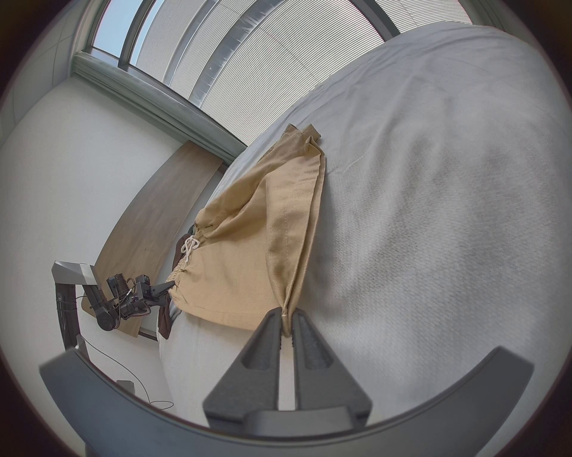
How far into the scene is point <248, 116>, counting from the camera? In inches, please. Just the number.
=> 41.0
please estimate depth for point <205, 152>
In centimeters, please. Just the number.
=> 122.3
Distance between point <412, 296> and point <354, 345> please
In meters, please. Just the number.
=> 0.043
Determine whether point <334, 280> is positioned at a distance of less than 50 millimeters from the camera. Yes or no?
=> No.
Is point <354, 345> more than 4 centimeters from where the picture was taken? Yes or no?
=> Yes.
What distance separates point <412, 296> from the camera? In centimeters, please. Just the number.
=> 6.2
